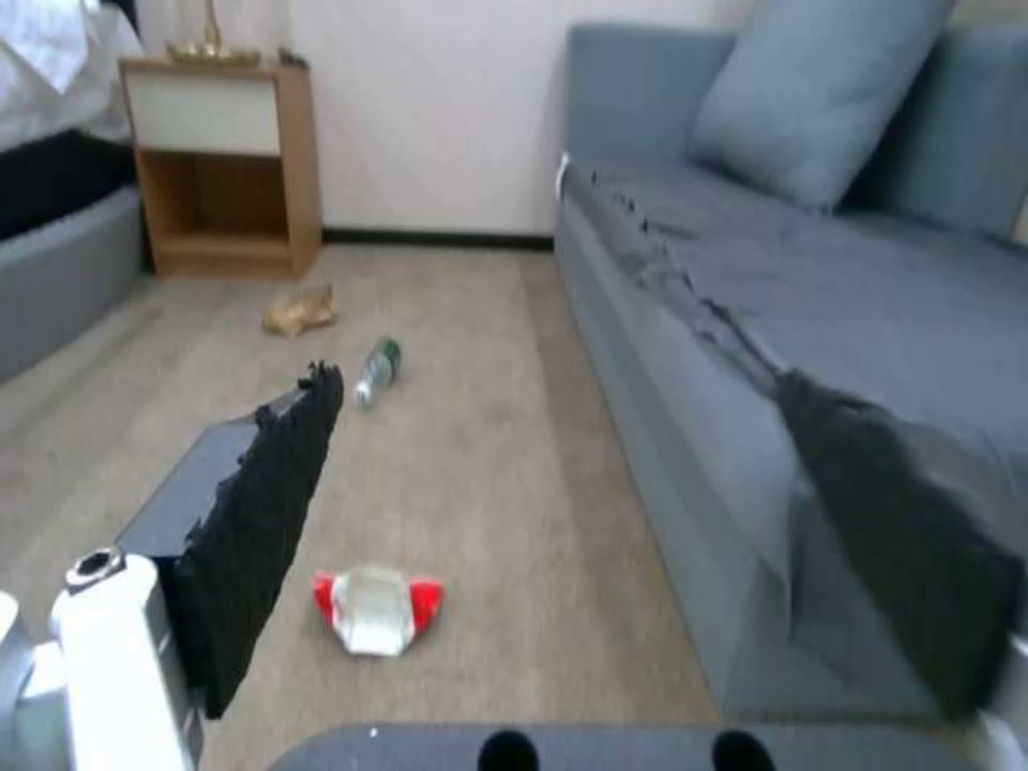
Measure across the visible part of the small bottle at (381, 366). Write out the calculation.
True span ≈ 14.0 cm
Edge pixels: (362, 407), (394, 342)
Span in the image = √((394 − 362)² + (407 − 342)²) = 72 px
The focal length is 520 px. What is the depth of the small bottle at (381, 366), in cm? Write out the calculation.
Distance from the camera = focal length × true span ÷ span in the image = 520 × 14.0 ÷ 72 = 101.1 cm
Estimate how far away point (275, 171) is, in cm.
163.9
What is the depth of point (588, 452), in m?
0.979
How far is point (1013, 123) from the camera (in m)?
0.963
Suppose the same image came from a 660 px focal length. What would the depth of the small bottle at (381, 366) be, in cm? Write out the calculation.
Distance from the camera = focal length × true span ÷ span in the image = 660 × 14.0 ÷ 72 = 128.3 cm
